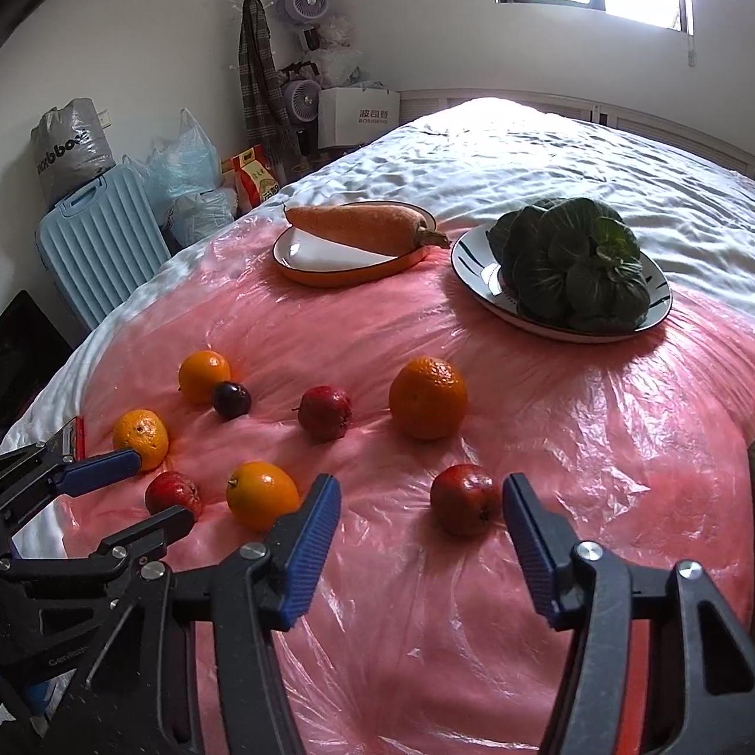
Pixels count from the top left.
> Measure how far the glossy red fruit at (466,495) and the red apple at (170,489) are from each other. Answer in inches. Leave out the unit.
6.3
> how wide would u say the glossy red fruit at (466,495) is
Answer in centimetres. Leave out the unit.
3.0
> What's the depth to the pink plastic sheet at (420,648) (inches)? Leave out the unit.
4.5
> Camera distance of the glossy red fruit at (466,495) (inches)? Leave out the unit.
5.7
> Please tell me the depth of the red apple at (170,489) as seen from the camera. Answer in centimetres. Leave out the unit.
15.9
